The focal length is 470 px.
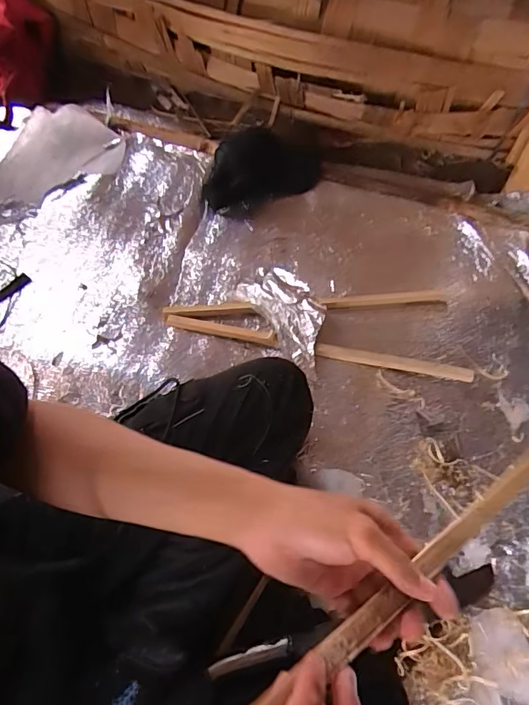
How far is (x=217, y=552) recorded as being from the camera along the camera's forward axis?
1.790 ft

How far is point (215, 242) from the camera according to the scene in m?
0.952

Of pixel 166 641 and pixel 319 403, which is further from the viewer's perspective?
pixel 319 403

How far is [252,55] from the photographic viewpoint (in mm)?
981

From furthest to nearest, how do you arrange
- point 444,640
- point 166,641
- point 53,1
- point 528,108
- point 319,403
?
point 53,1 > point 528,108 > point 319,403 > point 444,640 > point 166,641

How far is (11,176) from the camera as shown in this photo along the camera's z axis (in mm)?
1006

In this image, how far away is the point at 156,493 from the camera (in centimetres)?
36.3

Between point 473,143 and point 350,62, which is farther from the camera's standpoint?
point 473,143

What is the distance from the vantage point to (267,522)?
33.8 cm

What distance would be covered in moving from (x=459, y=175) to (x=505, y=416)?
70.0 cm

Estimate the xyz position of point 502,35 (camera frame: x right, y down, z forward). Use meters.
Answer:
(0.483, -0.647, 1.016)

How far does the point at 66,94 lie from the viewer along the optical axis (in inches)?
48.51

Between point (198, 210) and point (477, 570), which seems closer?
point (477, 570)

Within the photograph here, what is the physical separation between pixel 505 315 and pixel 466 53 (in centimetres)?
60.3

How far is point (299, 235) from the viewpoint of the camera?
3.210 ft

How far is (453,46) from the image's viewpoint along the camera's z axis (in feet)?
3.438

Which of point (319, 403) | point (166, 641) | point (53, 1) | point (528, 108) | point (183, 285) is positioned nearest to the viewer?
point (166, 641)

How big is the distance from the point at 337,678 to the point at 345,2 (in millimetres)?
1238

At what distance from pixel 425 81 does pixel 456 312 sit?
487 millimetres

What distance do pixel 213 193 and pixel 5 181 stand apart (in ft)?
1.480

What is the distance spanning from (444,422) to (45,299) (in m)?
0.724

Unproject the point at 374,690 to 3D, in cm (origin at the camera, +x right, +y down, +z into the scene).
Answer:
(12.2, 38.3, 52.1)

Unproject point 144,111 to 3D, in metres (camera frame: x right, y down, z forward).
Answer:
(-0.311, -0.615, 1.205)
